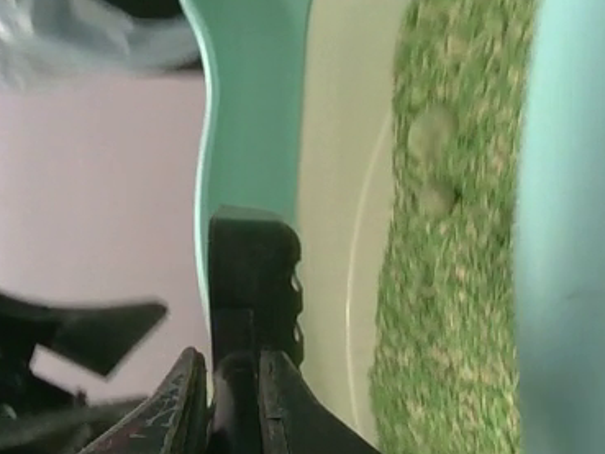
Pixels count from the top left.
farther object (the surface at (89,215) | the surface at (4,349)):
the surface at (89,215)
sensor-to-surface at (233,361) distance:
14.9 centimetres
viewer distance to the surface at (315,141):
40.6 centimetres
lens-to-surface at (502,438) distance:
32.8 centimetres
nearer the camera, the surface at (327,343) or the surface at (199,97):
the surface at (327,343)
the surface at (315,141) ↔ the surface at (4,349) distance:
23.5 centimetres
